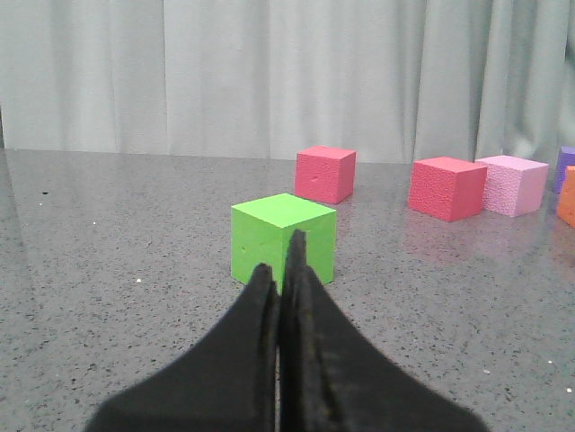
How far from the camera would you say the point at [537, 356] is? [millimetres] 278mm
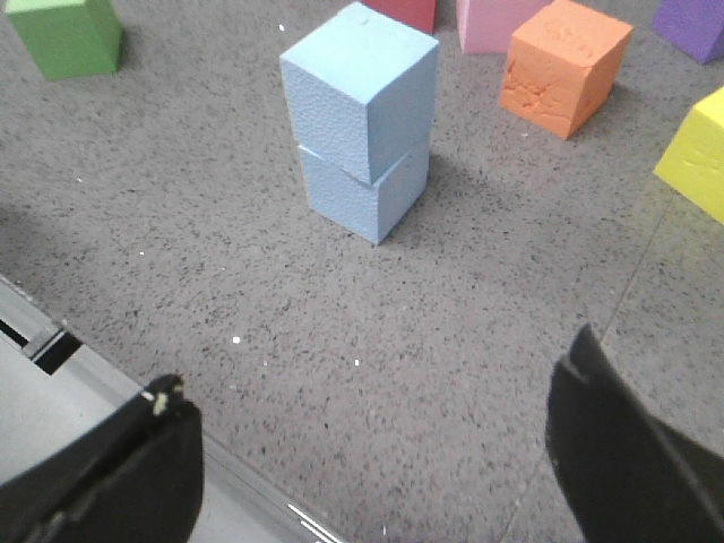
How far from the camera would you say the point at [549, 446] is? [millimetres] 114mm
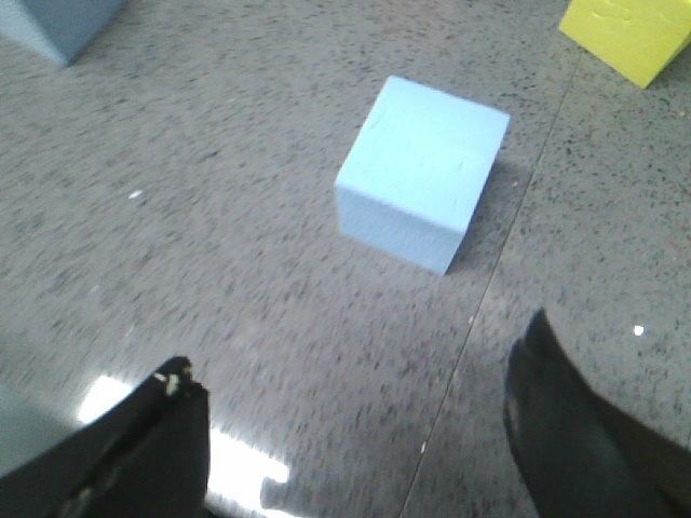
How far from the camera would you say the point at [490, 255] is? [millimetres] 272mm
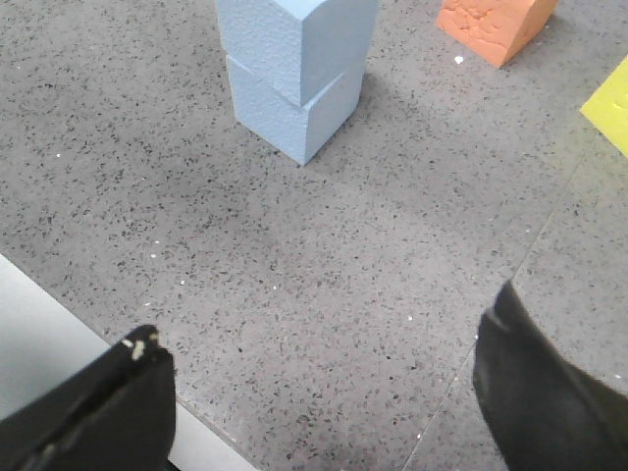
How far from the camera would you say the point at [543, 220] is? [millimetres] 305mm
